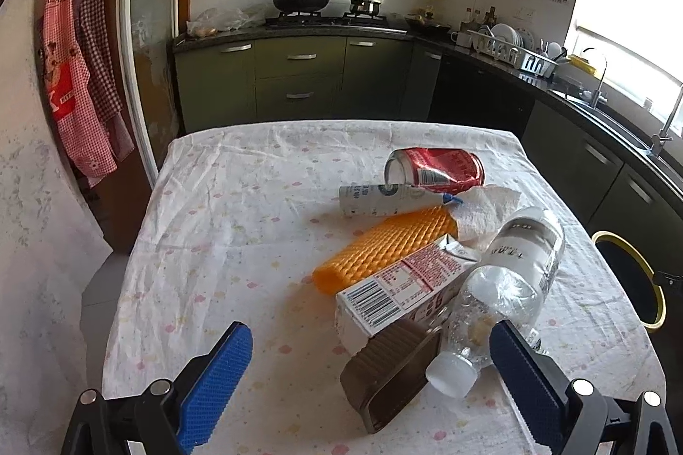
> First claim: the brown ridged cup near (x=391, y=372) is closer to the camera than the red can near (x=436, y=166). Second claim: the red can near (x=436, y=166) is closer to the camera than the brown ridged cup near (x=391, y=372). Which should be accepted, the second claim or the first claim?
The first claim.
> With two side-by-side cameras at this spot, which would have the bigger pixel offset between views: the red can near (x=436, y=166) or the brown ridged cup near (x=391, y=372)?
The brown ridged cup.
